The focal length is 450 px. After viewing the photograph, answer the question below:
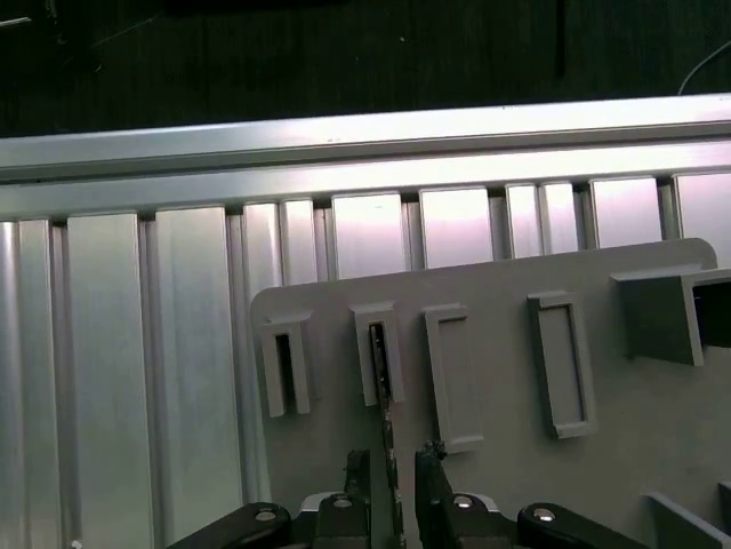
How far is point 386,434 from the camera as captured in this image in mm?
174

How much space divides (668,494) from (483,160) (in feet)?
0.549

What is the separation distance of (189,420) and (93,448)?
44mm

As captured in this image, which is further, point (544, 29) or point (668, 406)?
point (544, 29)

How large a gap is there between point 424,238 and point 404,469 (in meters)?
0.101

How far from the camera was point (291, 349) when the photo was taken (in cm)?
17.1

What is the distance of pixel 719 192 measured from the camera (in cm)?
20.8

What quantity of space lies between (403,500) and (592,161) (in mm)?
174

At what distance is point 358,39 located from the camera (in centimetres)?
106.4

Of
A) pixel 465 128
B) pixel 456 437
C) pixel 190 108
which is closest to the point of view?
pixel 456 437

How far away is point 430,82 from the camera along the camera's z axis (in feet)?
3.465

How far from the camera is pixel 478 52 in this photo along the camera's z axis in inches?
42.15

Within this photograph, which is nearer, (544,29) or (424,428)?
(424,428)

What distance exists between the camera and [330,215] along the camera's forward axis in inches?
8.13

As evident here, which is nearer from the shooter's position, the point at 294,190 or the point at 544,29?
the point at 294,190

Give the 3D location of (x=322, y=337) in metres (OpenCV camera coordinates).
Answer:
(-0.018, 0.025, 0.195)

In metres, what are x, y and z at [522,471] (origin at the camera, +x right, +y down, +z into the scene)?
(0.068, 0.082, 0.194)

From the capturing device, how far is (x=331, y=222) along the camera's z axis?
0.206 m

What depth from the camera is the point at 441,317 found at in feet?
0.607

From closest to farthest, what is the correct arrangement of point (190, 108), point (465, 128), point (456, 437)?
point (456, 437) → point (465, 128) → point (190, 108)

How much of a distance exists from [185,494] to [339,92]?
3.289 ft

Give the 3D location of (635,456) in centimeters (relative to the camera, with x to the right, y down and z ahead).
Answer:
(11.8, 7.7, 19.5)

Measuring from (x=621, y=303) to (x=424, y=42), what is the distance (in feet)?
3.427
